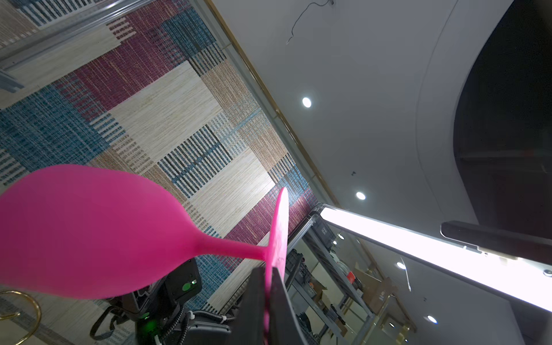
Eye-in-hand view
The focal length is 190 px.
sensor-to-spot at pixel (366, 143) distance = 2.031 metres
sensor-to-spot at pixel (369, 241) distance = 0.666 metres
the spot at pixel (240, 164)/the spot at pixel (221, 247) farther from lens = The spot at pixel (240, 164)
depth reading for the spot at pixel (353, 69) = 1.609 metres
